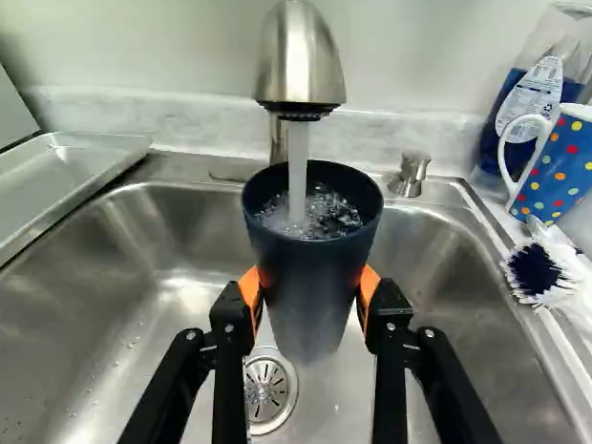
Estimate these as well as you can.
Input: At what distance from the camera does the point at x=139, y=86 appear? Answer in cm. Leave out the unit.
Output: 42.8
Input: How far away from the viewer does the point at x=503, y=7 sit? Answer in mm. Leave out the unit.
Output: 294
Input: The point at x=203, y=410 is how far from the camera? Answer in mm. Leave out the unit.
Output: 311
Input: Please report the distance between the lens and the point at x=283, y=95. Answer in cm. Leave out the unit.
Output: 11.5
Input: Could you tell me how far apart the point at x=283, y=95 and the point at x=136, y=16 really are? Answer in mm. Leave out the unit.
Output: 430
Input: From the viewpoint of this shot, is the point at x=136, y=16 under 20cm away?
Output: no
